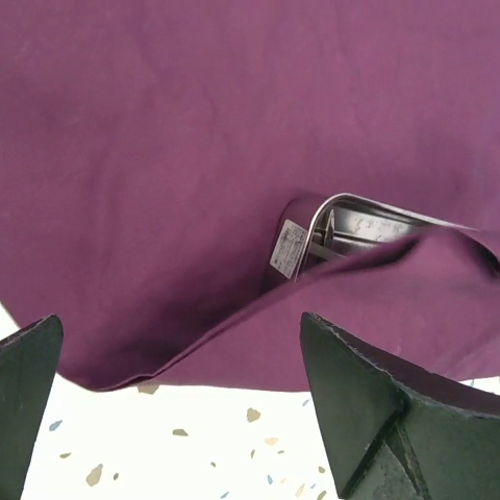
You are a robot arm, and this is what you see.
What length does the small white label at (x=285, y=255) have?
3.8 cm
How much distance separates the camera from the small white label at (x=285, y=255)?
31.1 cm
